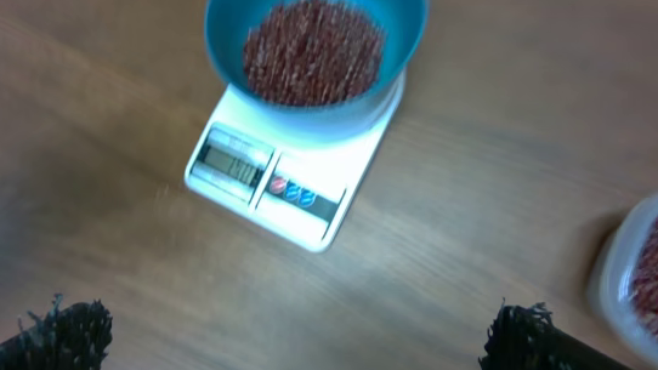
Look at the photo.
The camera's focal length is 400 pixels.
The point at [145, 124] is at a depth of 399 millimetres.
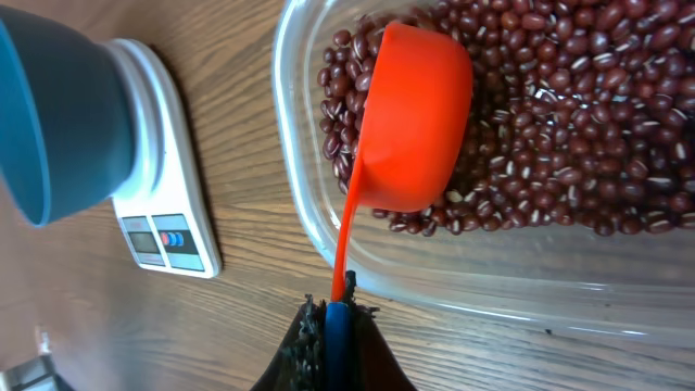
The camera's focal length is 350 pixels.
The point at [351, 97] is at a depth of 133 millimetres.
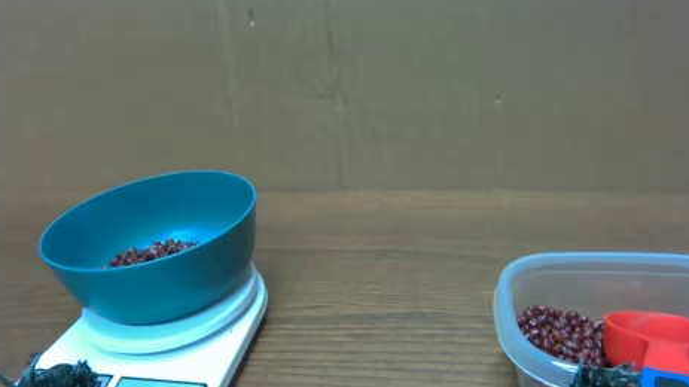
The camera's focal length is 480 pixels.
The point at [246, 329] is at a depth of 364 millimetres.
